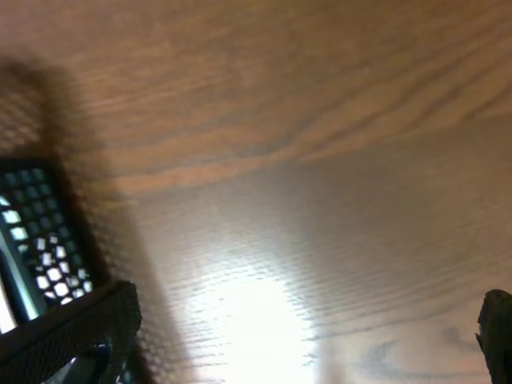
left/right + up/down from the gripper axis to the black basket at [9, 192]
8.0 in to the left, 1.5 in down
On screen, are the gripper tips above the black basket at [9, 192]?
no
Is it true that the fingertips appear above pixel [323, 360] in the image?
yes
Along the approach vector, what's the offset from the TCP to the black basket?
approximately 5.7 in
